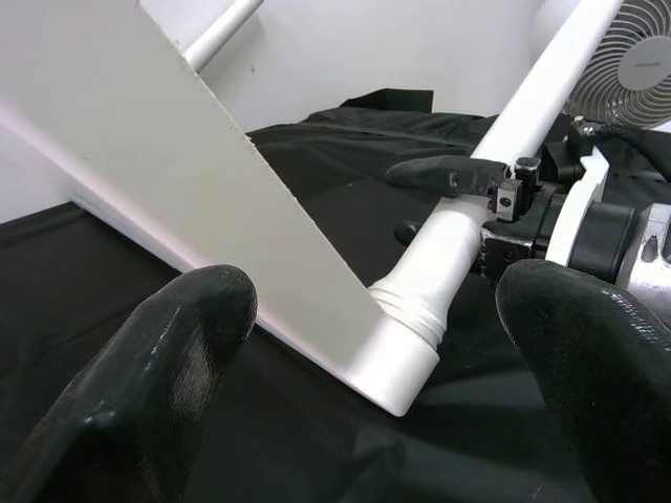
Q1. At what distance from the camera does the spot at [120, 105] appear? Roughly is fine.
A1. 11cm

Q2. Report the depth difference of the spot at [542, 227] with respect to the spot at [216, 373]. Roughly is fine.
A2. 12cm

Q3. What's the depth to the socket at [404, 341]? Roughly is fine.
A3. 21cm

